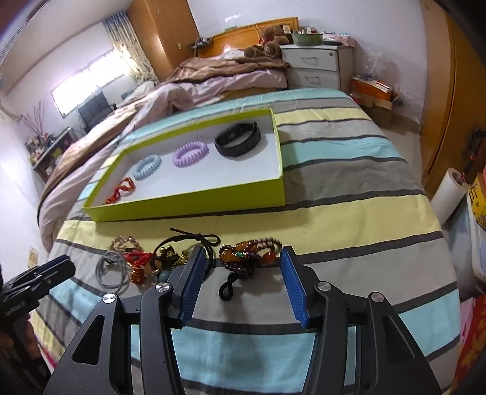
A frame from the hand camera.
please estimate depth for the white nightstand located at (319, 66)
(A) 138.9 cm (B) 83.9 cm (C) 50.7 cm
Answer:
B
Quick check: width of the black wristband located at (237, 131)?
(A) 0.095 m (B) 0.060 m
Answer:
B
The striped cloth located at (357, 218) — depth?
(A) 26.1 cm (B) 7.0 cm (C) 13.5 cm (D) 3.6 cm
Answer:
C
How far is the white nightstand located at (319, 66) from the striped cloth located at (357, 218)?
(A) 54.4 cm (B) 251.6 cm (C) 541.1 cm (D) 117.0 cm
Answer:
D
